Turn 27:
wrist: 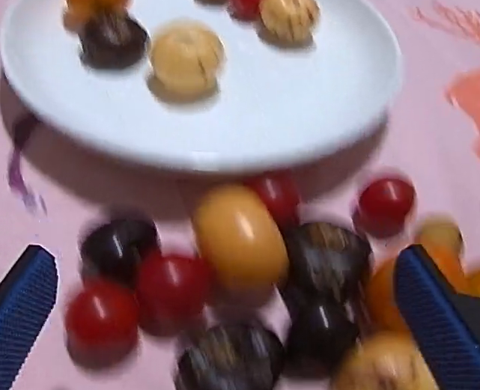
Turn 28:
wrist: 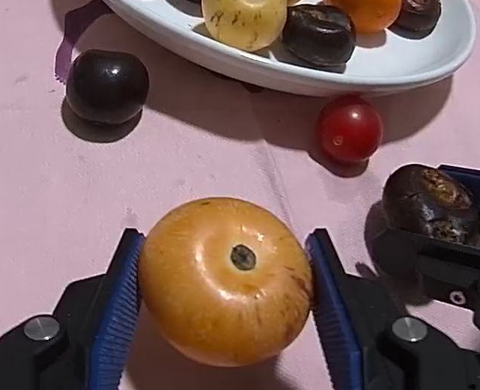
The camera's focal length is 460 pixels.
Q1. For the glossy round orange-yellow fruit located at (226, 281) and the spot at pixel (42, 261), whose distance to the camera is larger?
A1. the spot at pixel (42, 261)

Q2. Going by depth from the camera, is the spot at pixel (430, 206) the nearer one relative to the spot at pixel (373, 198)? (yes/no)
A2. yes

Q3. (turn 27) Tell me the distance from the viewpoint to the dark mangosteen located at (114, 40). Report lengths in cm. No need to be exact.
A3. 26 centimetres

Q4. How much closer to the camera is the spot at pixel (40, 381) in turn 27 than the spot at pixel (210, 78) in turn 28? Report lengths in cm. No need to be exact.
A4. 5 centimetres

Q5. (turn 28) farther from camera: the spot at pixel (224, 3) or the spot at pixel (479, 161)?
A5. the spot at pixel (479, 161)

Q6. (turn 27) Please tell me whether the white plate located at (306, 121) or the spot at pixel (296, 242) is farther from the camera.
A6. the white plate located at (306, 121)

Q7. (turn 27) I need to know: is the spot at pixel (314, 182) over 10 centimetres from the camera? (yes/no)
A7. yes

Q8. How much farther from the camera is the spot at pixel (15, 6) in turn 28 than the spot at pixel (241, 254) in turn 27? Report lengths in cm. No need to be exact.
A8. 3 centimetres

